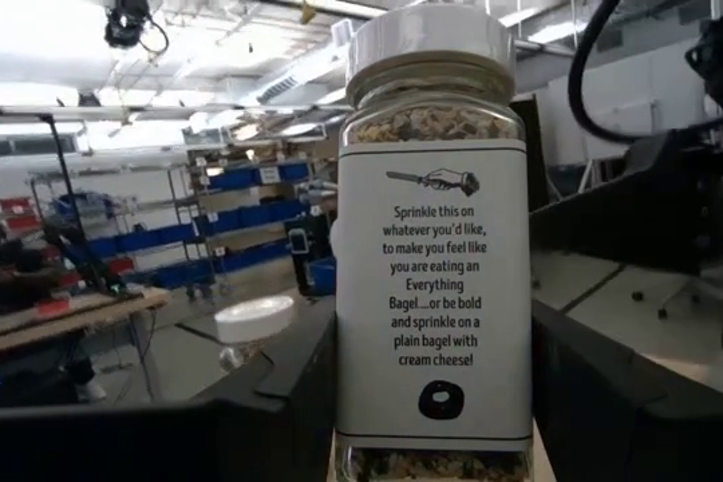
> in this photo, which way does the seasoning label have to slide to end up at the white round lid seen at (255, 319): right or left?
left
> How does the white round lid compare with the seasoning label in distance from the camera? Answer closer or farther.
farther
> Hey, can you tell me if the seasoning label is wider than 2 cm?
Yes.
